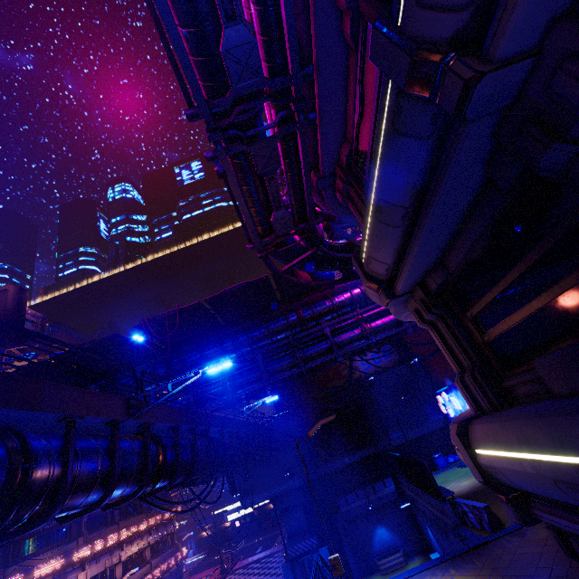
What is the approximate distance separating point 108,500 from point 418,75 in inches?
415

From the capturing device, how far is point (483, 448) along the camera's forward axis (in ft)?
16.9

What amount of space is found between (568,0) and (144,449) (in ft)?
39.6

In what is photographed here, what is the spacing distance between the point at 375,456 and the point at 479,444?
2464 centimetres

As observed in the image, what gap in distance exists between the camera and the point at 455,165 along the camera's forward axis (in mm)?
3795

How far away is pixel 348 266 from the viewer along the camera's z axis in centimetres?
1473

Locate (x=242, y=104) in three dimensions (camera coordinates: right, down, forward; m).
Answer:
(-1.13, -4.42, 6.91)

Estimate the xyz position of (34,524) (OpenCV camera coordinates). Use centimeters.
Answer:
(-509, 469, 579)

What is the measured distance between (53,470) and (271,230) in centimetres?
892

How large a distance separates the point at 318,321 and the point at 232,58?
16837 mm

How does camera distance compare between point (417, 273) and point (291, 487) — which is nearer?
point (417, 273)

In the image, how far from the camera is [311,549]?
78.8 ft

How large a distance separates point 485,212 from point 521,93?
1.85 m

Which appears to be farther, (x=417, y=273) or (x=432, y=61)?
(x=417, y=273)

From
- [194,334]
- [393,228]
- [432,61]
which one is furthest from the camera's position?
[194,334]

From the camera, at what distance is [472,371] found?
6.05 meters

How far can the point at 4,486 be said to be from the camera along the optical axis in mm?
5105

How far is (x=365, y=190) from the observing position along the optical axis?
8.52 meters

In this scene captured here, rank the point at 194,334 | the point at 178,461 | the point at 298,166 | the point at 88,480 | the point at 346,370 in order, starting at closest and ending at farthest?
the point at 88,480 < the point at 298,166 < the point at 178,461 < the point at 194,334 < the point at 346,370

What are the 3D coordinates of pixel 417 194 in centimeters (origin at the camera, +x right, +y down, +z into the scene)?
(215, -158, 485)

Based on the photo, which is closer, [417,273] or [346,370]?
[417,273]

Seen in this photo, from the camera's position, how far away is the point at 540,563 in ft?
29.7

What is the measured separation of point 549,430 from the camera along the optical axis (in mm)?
3541
